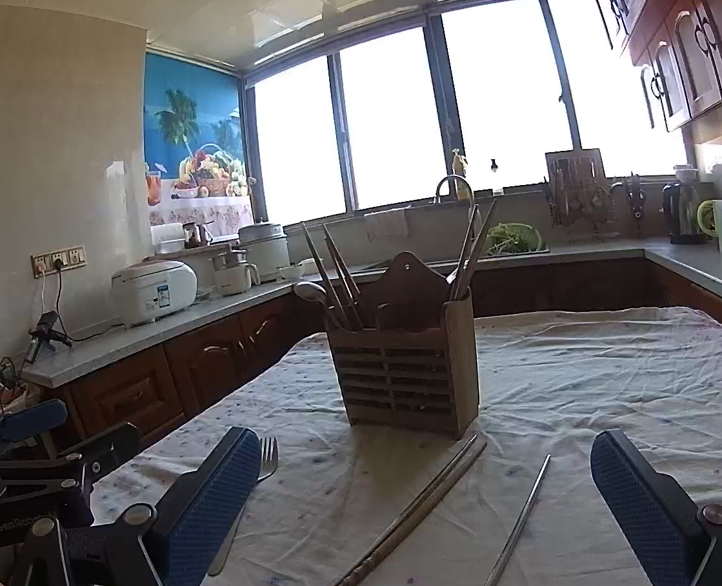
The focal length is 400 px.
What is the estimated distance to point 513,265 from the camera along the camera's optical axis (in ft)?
4.343

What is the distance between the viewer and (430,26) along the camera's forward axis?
193.4 centimetres

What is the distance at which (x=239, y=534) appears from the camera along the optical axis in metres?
0.275

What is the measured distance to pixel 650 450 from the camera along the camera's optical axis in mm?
255

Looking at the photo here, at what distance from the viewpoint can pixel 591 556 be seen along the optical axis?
17.7cm

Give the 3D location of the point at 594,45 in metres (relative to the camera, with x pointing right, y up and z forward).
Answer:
(1.193, 1.391, 1.575)

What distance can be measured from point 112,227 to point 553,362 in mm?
1755

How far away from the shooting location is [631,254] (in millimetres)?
1121

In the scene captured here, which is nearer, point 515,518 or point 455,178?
point 515,518

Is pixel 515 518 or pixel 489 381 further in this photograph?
pixel 489 381

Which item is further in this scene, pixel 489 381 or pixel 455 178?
pixel 455 178

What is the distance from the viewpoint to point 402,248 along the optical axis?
206.1 centimetres

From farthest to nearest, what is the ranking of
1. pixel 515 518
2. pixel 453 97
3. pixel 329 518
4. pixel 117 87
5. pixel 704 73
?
pixel 453 97 → pixel 117 87 → pixel 704 73 → pixel 329 518 → pixel 515 518

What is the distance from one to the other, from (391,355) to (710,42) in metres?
1.266

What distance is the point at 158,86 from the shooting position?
1.816 metres

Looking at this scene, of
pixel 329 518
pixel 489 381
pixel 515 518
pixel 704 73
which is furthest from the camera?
pixel 704 73

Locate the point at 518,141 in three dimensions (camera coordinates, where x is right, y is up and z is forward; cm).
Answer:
(80.3, 81.7, 187.6)

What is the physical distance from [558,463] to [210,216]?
2278 millimetres

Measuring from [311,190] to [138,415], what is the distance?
1.814m

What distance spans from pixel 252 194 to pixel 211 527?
2.700 m

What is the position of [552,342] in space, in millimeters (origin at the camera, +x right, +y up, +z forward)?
(299, -77, 570)

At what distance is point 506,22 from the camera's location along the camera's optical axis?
1.767 metres

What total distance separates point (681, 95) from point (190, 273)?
202.0cm
